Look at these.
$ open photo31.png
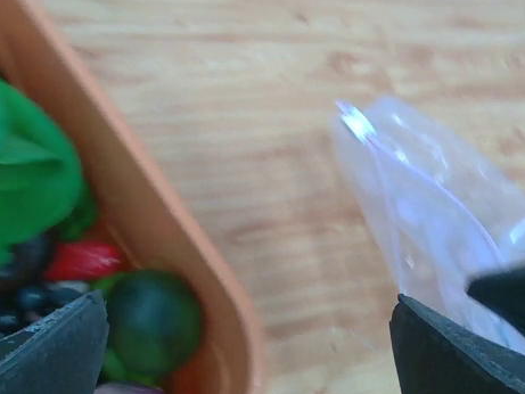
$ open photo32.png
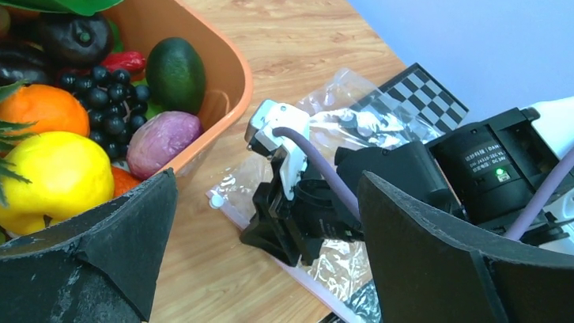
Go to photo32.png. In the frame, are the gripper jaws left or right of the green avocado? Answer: right
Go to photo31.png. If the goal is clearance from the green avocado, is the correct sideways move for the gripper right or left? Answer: right
